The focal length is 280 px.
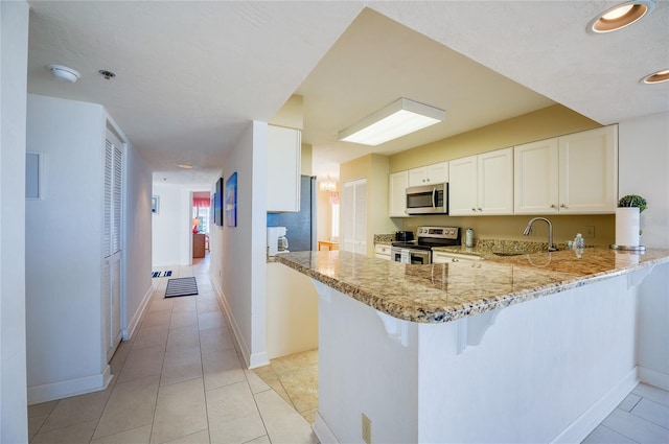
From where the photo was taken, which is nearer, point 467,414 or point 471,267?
point 467,414

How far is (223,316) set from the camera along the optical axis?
380cm

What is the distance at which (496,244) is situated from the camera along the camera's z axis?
11.6 feet

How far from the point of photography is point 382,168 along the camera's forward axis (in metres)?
4.88

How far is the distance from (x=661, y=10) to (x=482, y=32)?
644mm

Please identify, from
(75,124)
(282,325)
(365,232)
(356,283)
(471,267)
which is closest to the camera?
(356,283)

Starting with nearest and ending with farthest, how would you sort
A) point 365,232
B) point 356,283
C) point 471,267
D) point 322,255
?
point 356,283, point 471,267, point 322,255, point 365,232

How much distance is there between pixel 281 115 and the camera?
2568 millimetres

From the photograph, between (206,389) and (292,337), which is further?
(292,337)

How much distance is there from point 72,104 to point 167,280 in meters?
4.68

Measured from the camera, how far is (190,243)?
7.98 m

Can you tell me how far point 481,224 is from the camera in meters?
3.75

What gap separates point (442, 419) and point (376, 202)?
396 cm

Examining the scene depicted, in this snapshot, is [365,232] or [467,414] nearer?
[467,414]

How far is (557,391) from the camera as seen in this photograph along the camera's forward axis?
57.7 inches

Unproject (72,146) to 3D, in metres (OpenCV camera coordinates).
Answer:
(-1.86, -0.53, 2.02)

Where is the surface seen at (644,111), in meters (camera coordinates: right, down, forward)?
(2.29, -0.82, 2.09)

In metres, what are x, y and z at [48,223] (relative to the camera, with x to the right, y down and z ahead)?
(-1.96, 0.01, 1.95)

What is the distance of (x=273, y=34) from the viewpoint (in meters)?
1.25

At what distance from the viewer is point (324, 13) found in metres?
1.10

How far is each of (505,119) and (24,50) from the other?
151 inches

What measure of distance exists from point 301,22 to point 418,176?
3.43 meters

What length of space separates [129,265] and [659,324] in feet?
16.0
